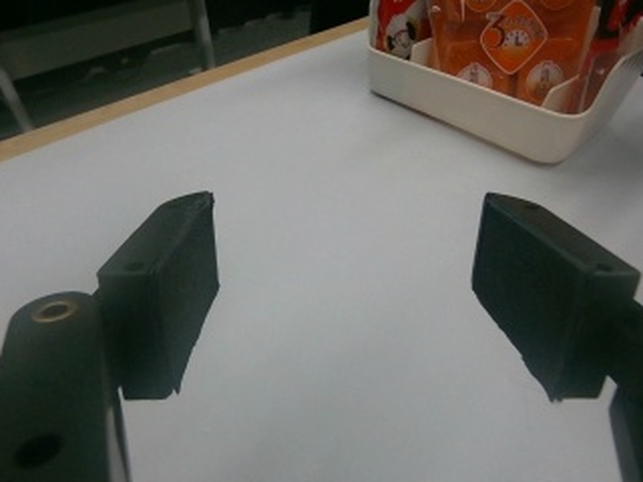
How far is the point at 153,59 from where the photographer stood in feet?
7.087

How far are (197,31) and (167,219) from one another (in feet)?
6.352

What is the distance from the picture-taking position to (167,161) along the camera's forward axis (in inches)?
14.92

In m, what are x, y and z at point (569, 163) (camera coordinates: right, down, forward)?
(0.217, -0.068, 0.381)

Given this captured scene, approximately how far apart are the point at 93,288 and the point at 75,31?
1.620 metres

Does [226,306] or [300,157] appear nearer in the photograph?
[226,306]

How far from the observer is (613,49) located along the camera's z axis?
32.3 cm

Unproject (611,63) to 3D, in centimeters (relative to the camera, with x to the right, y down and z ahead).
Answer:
(22.1, -13.5, 33.0)

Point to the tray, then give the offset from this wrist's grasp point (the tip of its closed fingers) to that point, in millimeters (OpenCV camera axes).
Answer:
[497, 111], offset (144, -105, 259)

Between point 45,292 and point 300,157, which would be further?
point 300,157

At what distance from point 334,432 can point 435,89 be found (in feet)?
1.039

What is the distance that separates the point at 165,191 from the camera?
1.143 ft

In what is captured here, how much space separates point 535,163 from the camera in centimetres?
38.0

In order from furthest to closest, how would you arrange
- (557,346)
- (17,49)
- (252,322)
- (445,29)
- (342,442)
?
(17,49), (445,29), (252,322), (342,442), (557,346)

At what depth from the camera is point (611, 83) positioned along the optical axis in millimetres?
327

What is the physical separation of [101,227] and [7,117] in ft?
5.919

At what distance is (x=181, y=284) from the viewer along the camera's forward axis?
0.083 metres

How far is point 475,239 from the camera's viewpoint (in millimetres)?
311
